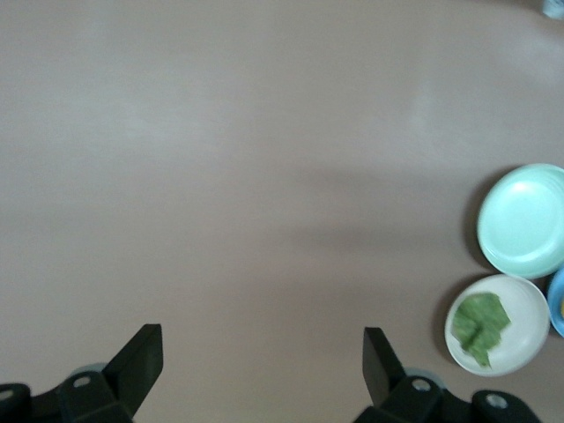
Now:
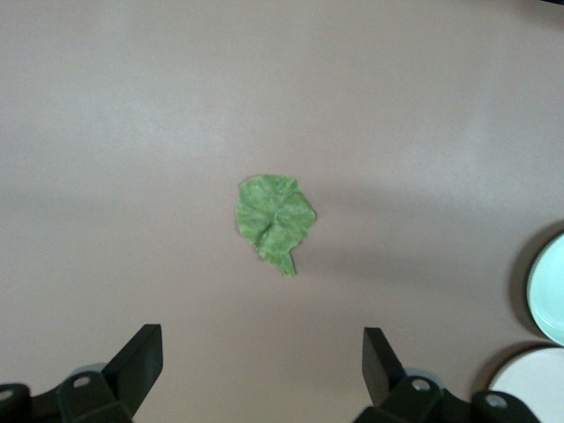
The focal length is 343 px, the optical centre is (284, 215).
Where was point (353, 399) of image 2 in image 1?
[339, 341]
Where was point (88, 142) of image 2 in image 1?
[81, 139]
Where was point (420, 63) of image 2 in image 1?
[367, 42]
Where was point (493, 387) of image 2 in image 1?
[455, 316]
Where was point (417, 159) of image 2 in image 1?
[373, 127]
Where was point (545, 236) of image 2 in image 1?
[488, 183]
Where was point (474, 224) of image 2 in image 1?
[427, 178]
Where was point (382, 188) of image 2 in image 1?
[345, 154]
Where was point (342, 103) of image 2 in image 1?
[302, 83]
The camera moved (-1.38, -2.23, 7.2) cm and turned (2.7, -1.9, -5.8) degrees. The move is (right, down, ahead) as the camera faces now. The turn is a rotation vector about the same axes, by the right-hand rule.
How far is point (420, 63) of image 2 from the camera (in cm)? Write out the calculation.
In image 1: (367, 42)
Lens distortion: small
Corrected for the turn = (367, 42) rotated by (-2.7, 1.9, 5.8) degrees = (393, 70)
Shift in x = 393 - 420 = -27 px
Pixels from centre = 393 - 284 = 109 px
Depth = (focal length * move right - pixels from centre * move ahead) / shift = (343 * (-1.38) - 109 * 7.2) / (-27) = (-473.34 - 784.8) / (-27) = -1258.14 / (-27) = 46.6 cm
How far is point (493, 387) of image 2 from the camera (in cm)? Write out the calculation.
In image 1: (455, 316)
Lens distortion: small
Corrected for the turn = (455, 316) rotated by (-2.7, 1.9, 5.8) degrees = (460, 354)
Shift in x = 460 - 493 = -33 px
Pixels from centre = 460 - 284 = 176 px
Depth = (focal length * move right - pixels from centre * move ahead) / shift = (343 * (-1.38) - 176 * 7.2) / (-33) = (-473.34 - 1267.2) / (-33) = -1740.54 / (-33) = 52.7 cm
